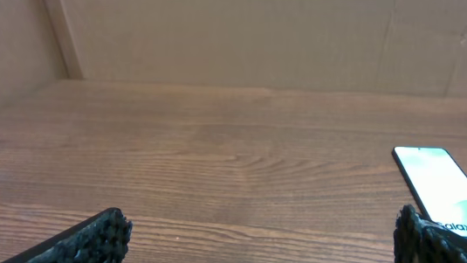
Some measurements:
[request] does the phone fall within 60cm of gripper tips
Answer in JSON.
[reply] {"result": true}
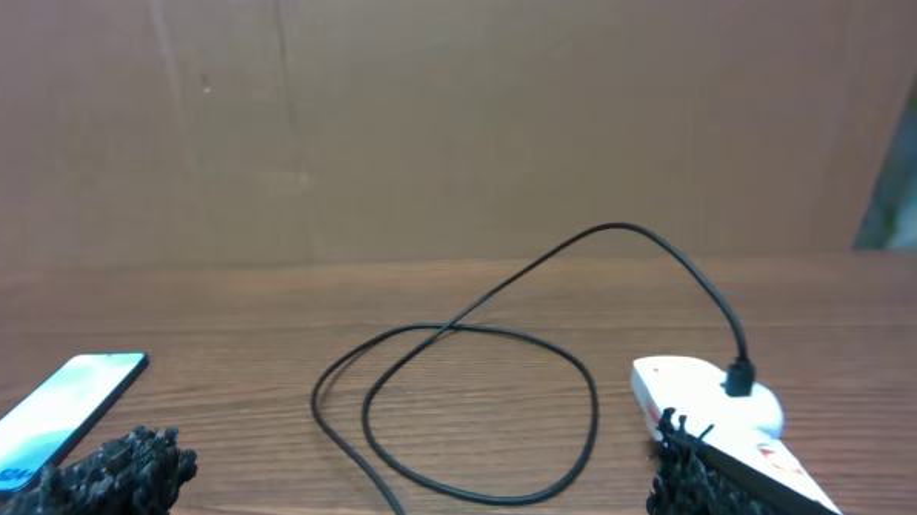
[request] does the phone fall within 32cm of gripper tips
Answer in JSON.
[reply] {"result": false}
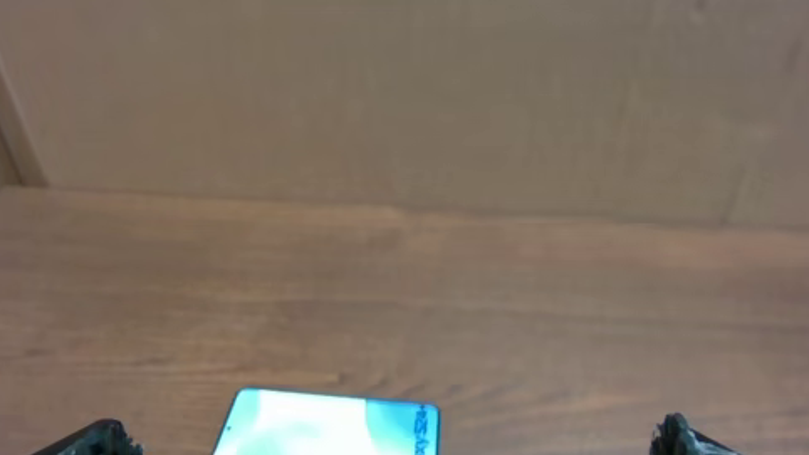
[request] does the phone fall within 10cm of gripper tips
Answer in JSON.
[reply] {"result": false}
